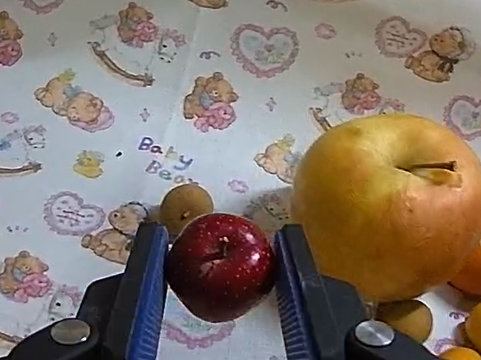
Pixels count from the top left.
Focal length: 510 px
Not the length, the width: how wide is the small dark red apple at <222, 275>, in m? Reply in plain English.
The small dark red apple at <222, 275> is roughly 0.025 m across.
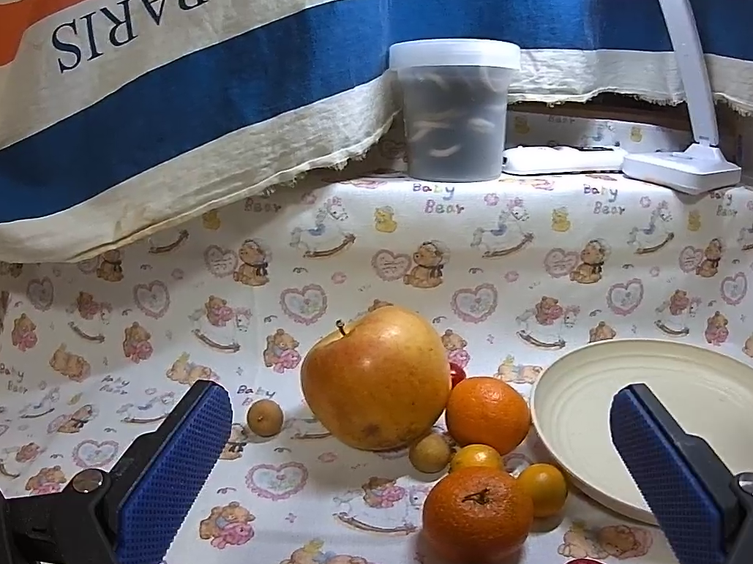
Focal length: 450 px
Not the length, the width: how wide is the lidded plastic tub at <455, 110>, in m? Reply in plain English.
The lidded plastic tub at <455, 110> is roughly 0.083 m across.
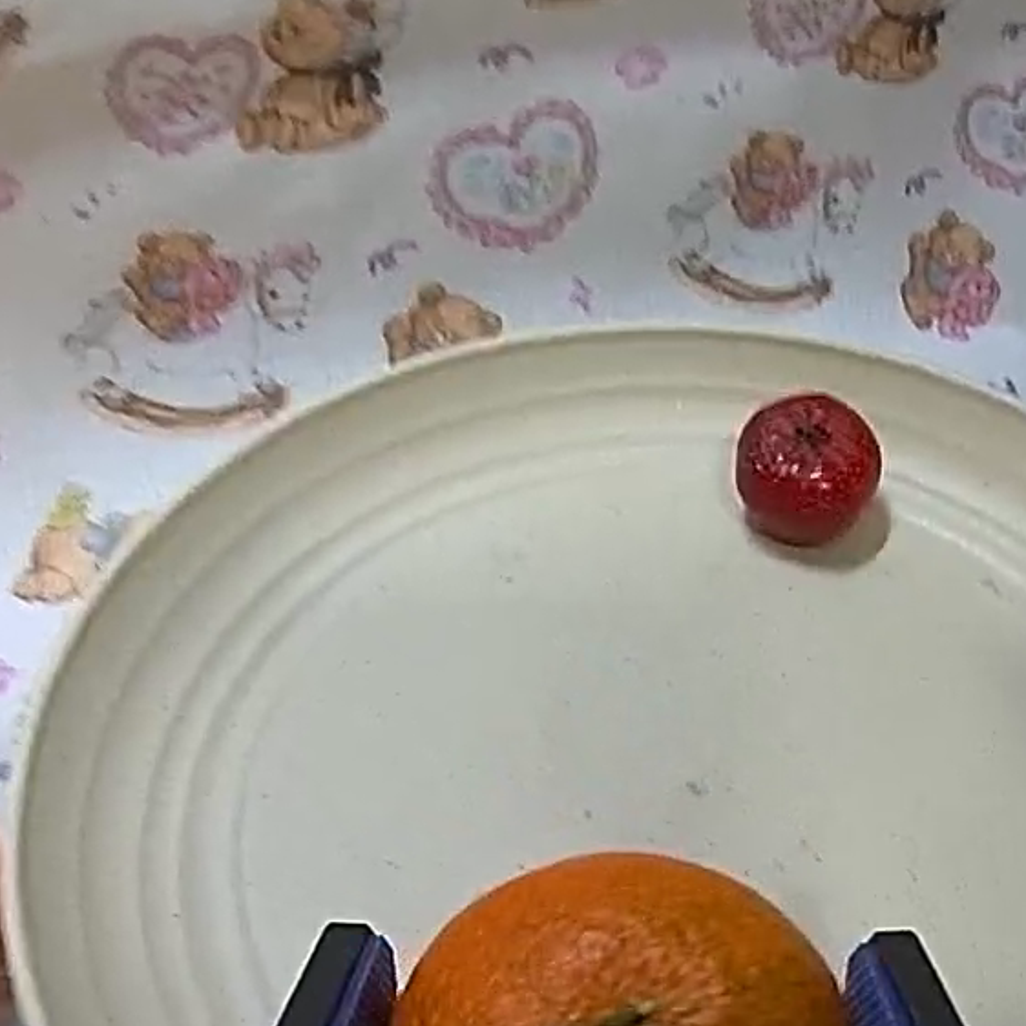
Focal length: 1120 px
Not the length, the width: how wide is the small red fruit at <806, 466>, in m? Reply in plain English.
The small red fruit at <806, 466> is roughly 0.027 m across.
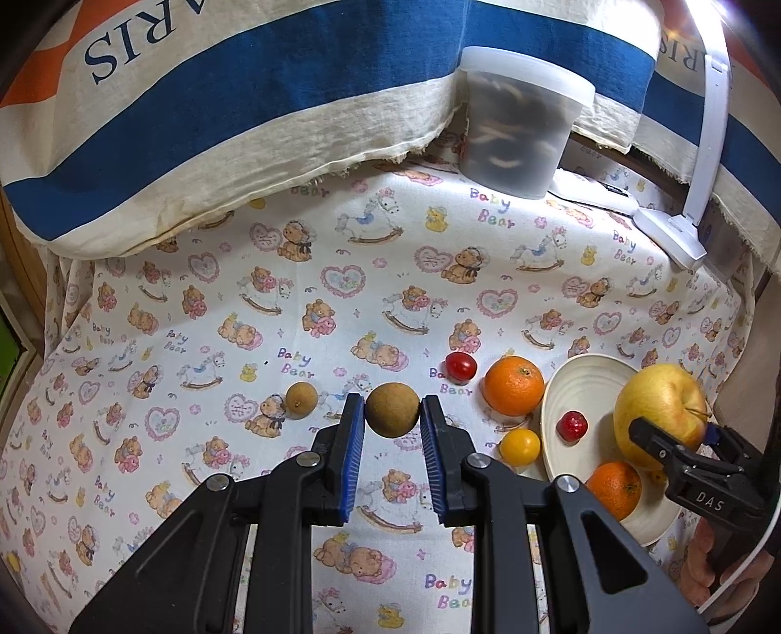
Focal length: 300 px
Not the length, the width: how wide is the loose small brown fruit at <301, 399>, in m? Reply in plain English.
The loose small brown fruit at <301, 399> is roughly 0.024 m across.
